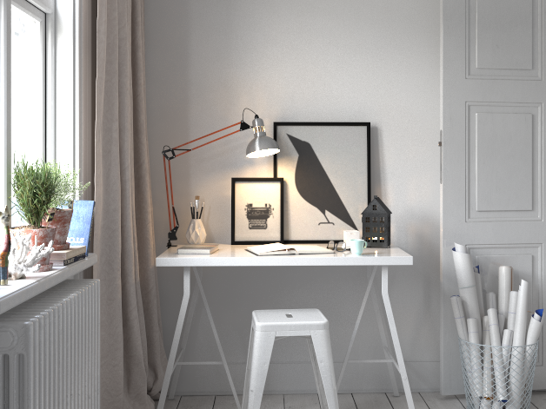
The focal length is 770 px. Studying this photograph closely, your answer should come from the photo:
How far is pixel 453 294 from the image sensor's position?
383 cm

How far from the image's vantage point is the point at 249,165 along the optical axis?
3948 millimetres

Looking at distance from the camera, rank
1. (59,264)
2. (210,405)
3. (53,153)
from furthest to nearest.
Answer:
(210,405)
(53,153)
(59,264)

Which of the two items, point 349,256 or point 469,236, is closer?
point 349,256

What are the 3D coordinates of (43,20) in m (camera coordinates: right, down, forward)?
(-0.88, -0.70, 2.95)

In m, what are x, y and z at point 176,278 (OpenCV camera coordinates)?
(-0.49, 0.37, 3.97)

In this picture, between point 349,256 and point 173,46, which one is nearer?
point 349,256

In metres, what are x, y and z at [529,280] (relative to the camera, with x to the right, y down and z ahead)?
(1.30, 0.38, 3.89)

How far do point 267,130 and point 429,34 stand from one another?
0.97 m

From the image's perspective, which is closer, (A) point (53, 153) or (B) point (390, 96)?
(A) point (53, 153)

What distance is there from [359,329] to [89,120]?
1.74 metres

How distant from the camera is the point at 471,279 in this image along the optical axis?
3.70m

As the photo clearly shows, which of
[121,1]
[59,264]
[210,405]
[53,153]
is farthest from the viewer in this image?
[210,405]

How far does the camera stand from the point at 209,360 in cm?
399

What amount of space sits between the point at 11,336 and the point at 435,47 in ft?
8.67

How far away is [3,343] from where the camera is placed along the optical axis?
211cm

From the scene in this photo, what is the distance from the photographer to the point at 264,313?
334 centimetres

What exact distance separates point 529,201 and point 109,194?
2.08 metres

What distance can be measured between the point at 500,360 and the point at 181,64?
211 cm

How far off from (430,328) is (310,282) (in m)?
0.67

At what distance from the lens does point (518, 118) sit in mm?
3842

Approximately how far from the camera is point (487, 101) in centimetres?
381

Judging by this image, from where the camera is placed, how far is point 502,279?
149 inches
